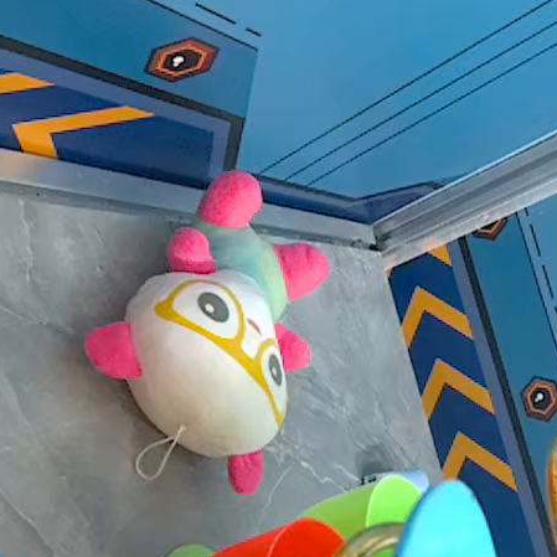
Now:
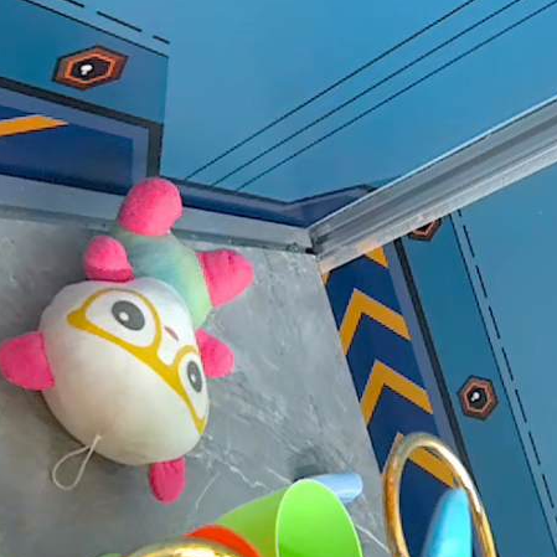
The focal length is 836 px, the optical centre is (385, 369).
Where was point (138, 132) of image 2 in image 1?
[220, 125]
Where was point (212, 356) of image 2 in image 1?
[290, 350]
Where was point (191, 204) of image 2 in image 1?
[267, 198]
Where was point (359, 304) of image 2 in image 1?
[421, 302]
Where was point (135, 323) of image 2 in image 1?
[220, 314]
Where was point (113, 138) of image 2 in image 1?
[195, 131]
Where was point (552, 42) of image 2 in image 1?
out of view
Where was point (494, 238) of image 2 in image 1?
out of view
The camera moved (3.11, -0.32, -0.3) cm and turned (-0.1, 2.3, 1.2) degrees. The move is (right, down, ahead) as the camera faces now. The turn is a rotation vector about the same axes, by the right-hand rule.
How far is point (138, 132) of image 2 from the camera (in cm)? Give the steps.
In image 1: (220, 125)
Lens distortion: small, but non-square pixels can throw off triangulation
Estimated depth ≈ 61.6 cm
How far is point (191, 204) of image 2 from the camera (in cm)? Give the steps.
In image 1: (267, 198)
Lens distortion: small, but non-square pixels can throw off triangulation
Estimated depth ≈ 77.7 cm
